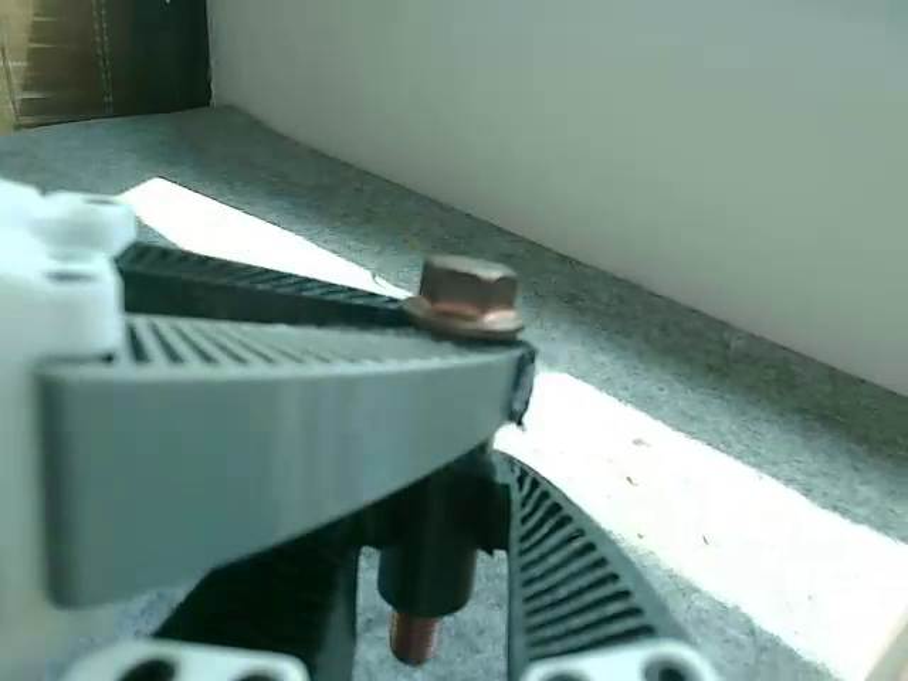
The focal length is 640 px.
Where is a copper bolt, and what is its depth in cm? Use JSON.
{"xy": [468, 297], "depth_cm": 10.4}
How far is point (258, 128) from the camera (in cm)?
66.9
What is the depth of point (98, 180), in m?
0.508
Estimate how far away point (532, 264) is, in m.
0.496
